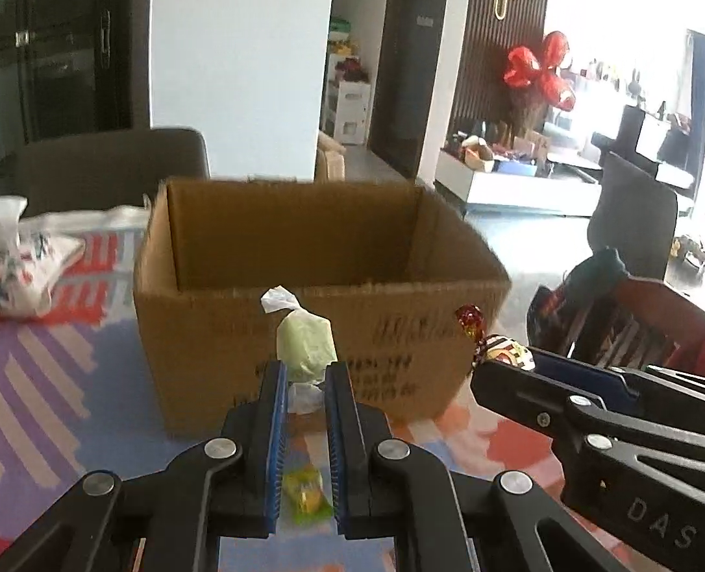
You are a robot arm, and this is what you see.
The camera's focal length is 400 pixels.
Query: Estimate the real-world distance between the spot at (464, 426) and the spot at (294, 543).
Result: 17.9 cm
Query: What's the distance to the spot at (464, 426) from the camera position?
Result: 33.3 cm
Query: Hey, which is nearer the camera, the spot at (133, 515) or the spot at (412, 61)?
Result: The spot at (133, 515)
Query: camera-to-spot at (0, 137) minus camera-to-spot at (356, 241)?
Result: 62.4 cm
